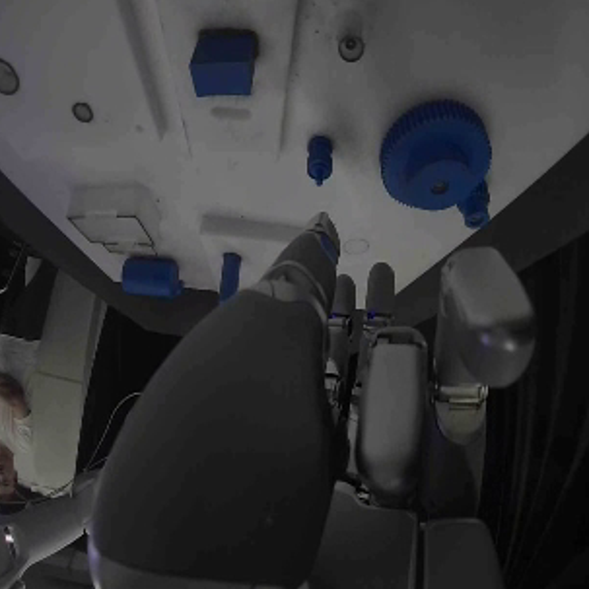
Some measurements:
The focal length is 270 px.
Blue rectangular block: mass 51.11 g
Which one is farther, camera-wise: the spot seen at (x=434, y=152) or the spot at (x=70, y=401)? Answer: spot at (x=70, y=401)
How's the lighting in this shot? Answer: Dim and low-contrast
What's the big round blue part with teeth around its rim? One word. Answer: Gear
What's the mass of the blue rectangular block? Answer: The blue rectangular block has a mass of 51.11 g.
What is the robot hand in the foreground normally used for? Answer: It's used for grasping and manipulating objects.
